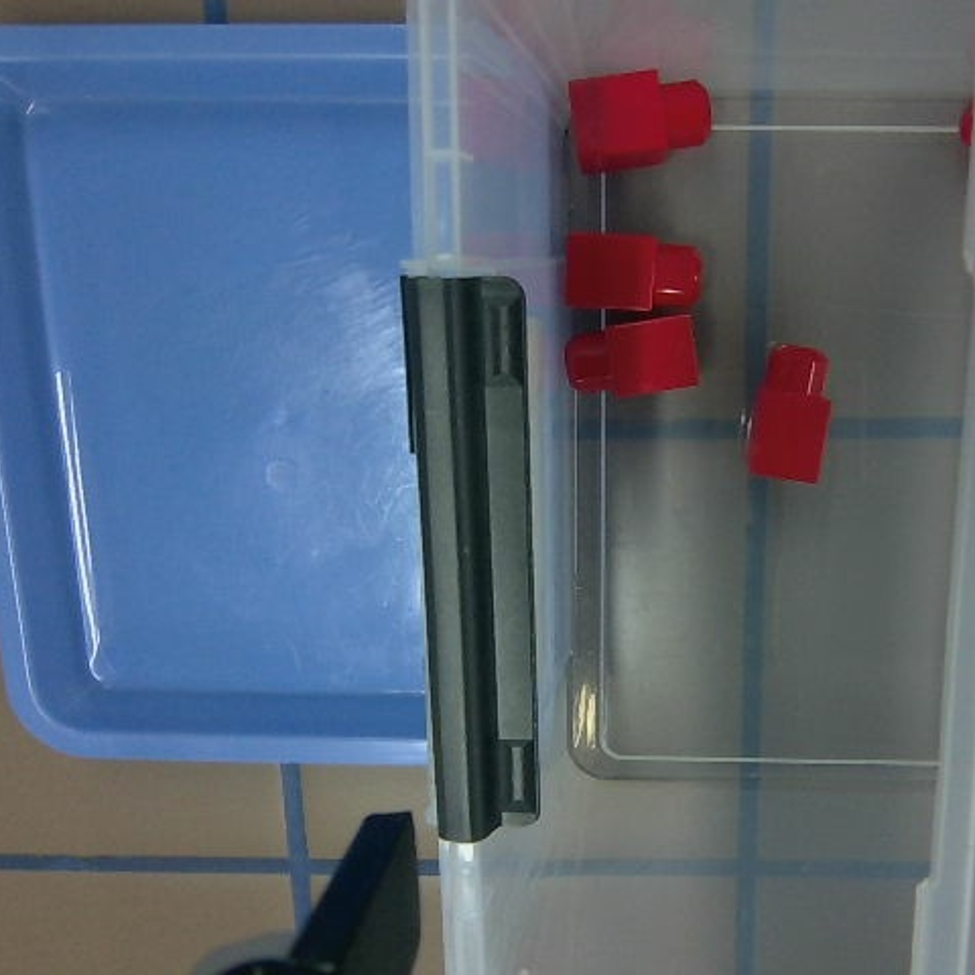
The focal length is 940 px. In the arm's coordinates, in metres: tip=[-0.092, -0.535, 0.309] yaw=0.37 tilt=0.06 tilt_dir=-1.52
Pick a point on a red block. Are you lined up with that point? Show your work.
Red block: at (630, 116)
Spot straight below the gripper: (666, 504)
Offset right in the picture: about -0.012 m
Offset up in the picture: about 0.168 m
Picture right, in the arm's axes = (cos(yaw), sin(yaw)) = (cos(0.37), sin(0.37)) = (0.932, 0.362)
Picture up, in the arm's axes = (-sin(yaw), cos(yaw)) = (-0.362, 0.932)
Move = offset right * picture right + offset up * picture up = -0.012 * (0.932, 0.362) + 0.168 * (-0.362, 0.932) = (-0.072, 0.152) m
Goal = tip + move = (-0.092, -0.535) + (-0.072, 0.152) = (-0.164, -0.383) m
Length of the move = sqrt((-0.072)^2 + 0.152^2) = 0.168 m
Lined up (within 0.02 m)? 0.168 >= 0.02, so no
